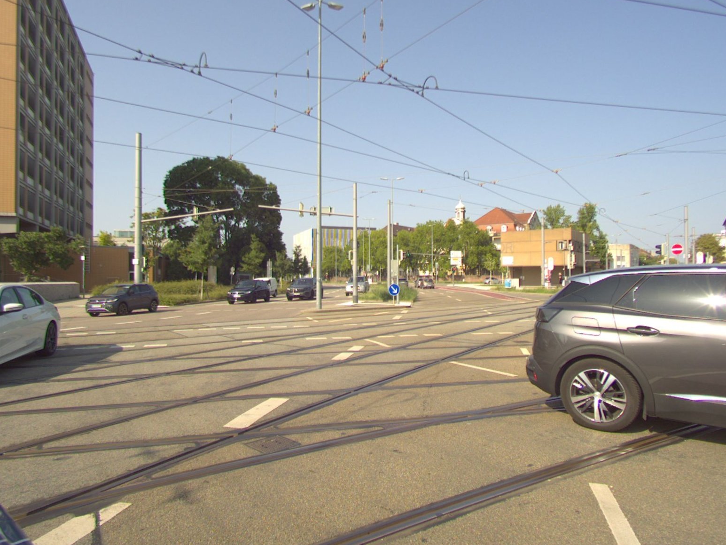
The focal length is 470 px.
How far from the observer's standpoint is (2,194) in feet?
144

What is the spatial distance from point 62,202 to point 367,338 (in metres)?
68.2

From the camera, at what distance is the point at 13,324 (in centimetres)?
773

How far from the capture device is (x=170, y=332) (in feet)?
42.0

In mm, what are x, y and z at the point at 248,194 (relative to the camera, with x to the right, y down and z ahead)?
(-18403, -12126, 75057)

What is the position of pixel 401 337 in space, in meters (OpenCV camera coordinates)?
(0.88, 1.46, 10.85)

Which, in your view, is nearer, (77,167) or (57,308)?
(57,308)

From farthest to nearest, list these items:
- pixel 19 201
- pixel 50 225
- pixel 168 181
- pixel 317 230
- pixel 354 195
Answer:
pixel 168 181, pixel 50 225, pixel 19 201, pixel 354 195, pixel 317 230

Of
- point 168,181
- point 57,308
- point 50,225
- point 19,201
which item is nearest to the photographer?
point 57,308

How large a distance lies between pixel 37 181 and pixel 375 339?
55.6 m

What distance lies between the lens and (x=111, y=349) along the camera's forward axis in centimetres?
914

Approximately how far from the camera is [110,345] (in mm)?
9840

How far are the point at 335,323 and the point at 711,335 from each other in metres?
11.3

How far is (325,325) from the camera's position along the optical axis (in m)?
13.9

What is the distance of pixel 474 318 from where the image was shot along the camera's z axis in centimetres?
1671

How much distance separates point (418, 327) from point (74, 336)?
8.99 m

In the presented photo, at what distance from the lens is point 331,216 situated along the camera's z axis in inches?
1146

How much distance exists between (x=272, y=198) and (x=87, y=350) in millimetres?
62954

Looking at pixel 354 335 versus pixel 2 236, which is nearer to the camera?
pixel 354 335

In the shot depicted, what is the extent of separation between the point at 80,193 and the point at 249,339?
8018cm

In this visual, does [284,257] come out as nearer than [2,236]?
No

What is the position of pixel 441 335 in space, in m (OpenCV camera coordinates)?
(1.90, 1.47, 11.48)

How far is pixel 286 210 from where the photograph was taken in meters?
29.3
